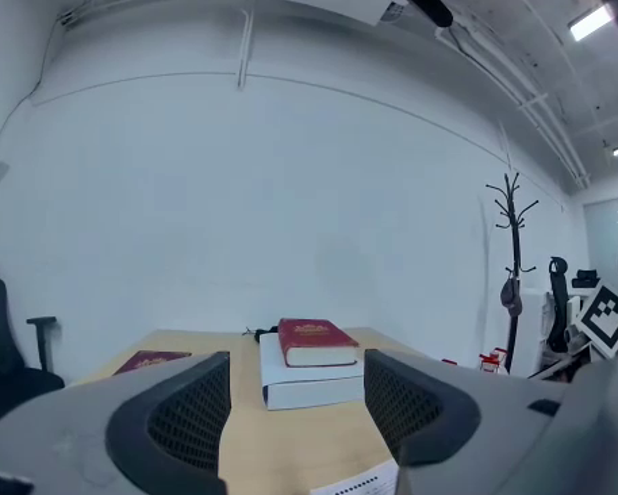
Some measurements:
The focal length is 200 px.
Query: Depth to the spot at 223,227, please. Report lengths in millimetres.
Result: Depth: 829 mm.
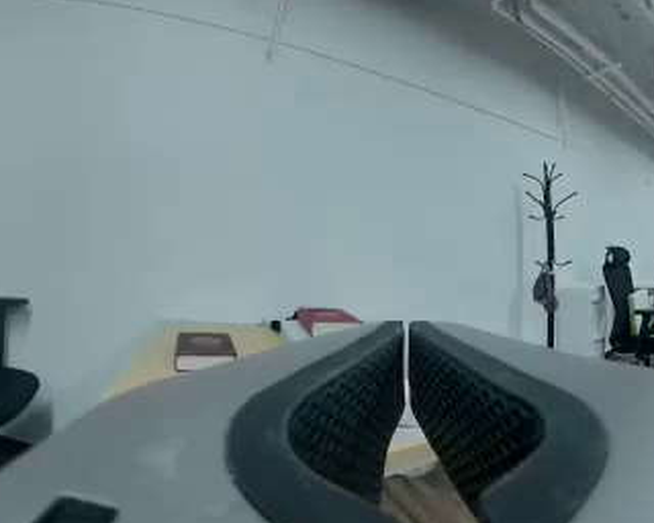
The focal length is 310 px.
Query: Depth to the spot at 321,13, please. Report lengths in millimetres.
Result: Depth: 1377 mm.
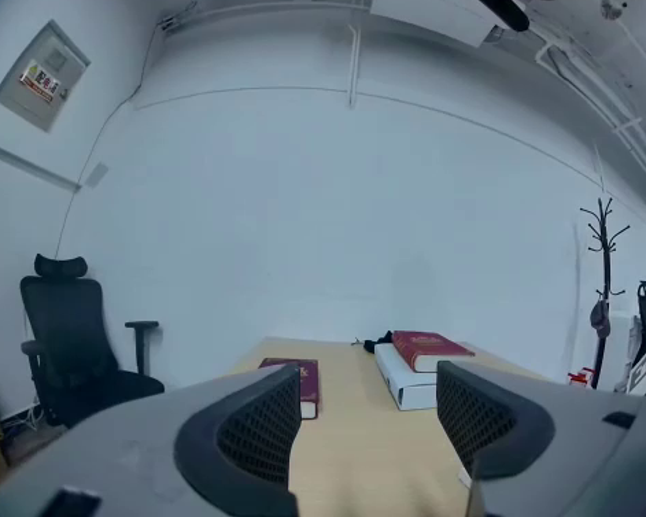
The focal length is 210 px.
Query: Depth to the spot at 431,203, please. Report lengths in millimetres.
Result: Depth: 923 mm.
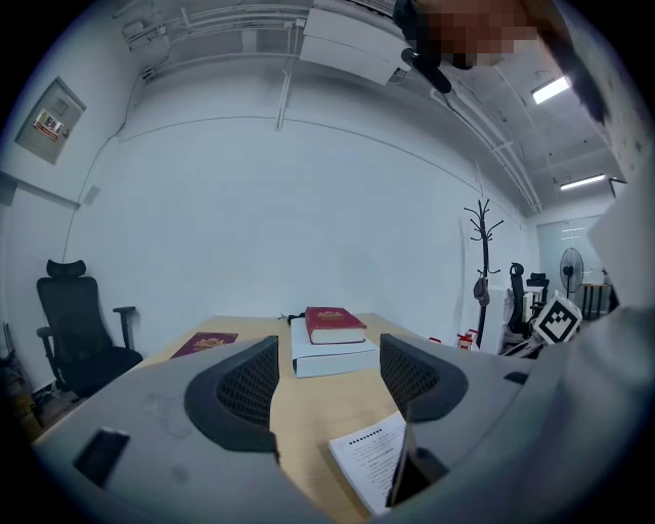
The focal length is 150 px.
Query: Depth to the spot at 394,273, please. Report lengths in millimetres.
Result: Depth: 1031 mm.
